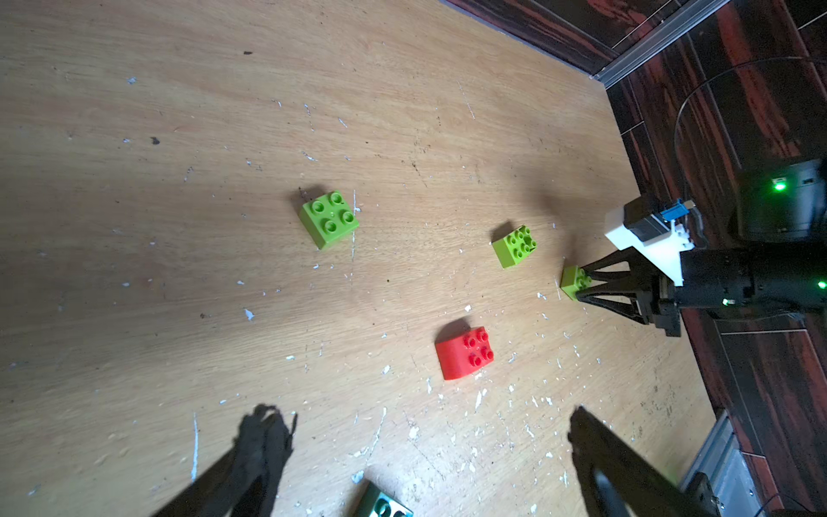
Sideways, where's the red plastic brick near column 463, row 354 compared to the fingertips (cm)?
3.6 right

As seen by the hand camera, should the hand move up or down to line up on the lime green lego brick near column 325, row 216?
up

In which lateral direction, left or right, does the lime green lego brick near column 325, row 216 sit relative to the gripper?
left

